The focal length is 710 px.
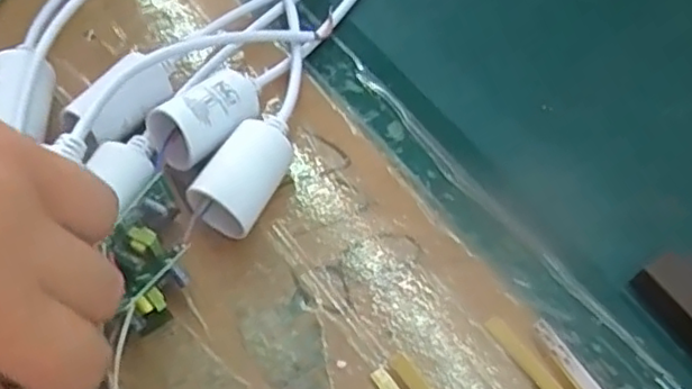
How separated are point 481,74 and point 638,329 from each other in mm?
145

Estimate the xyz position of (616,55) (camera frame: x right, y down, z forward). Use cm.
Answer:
(14.2, -7.3, 37.1)

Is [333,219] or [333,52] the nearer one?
[333,219]

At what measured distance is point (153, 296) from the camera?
27.0cm

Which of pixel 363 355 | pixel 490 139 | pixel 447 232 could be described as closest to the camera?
pixel 363 355

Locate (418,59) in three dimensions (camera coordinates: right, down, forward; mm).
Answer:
(37, -69, 361)

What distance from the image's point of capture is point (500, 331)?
28.3 centimetres

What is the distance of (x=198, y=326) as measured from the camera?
281 mm

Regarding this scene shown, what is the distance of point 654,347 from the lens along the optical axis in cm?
28.7

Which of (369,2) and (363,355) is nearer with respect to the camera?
(363,355)

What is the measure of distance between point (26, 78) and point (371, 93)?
15.6 centimetres

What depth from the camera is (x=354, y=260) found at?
0.297m

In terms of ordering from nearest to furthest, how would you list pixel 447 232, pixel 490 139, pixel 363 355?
pixel 363 355 → pixel 447 232 → pixel 490 139

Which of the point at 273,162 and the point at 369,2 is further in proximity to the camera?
the point at 369,2

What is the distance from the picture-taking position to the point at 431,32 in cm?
37.0

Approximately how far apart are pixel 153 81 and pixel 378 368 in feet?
0.511

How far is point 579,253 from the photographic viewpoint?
0.309 metres

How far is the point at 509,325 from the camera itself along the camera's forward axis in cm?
28.4

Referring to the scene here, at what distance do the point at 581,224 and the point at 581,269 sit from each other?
0.083 feet

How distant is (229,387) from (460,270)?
0.343ft

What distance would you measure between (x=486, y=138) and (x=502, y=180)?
0.026 meters

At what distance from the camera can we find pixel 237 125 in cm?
30.0

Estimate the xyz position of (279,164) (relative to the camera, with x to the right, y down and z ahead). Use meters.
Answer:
(-0.029, -0.013, 0.303)
